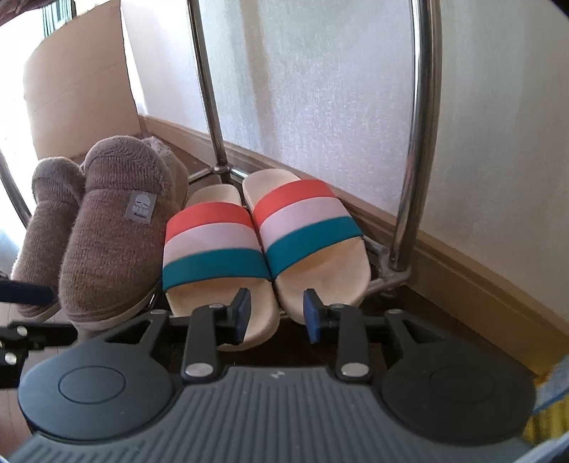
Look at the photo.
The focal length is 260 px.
the white wall at (x=320, y=88) distance from the metal rack at (x=413, y=149) (mm):
147
real distance the point at (x=393, y=143) to the cardboard box at (x=81, y=85) (mm):
1318
sensor-to-white wall at (x=320, y=88) distance (mm):
266
distance between the point at (x=139, y=77) and the point at (x=226, y=325) (mm):
1151
camera range to the cardboard box at (x=81, y=85) (mm):
842
the metal rack at (x=413, y=149) range from camera (mm):
169
the point at (x=149, y=302) → the point at (x=108, y=98) length (mm):
1146
